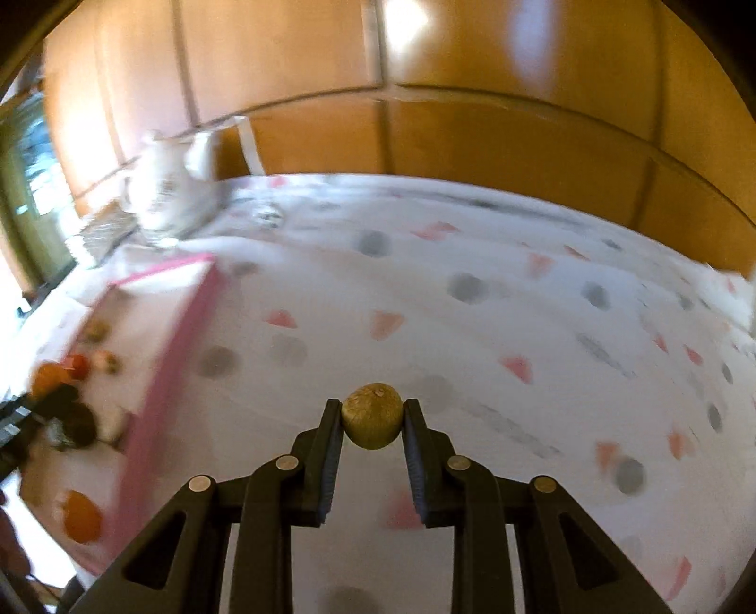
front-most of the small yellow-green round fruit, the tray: The small yellow-green round fruit
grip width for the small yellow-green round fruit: 23 mm
